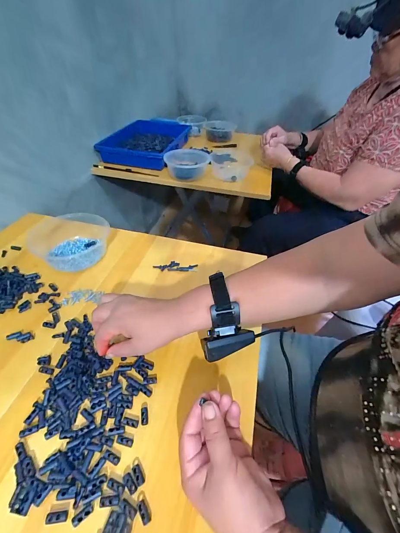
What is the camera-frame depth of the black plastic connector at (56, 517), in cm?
23.1
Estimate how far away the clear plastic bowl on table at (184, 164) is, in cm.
80.2
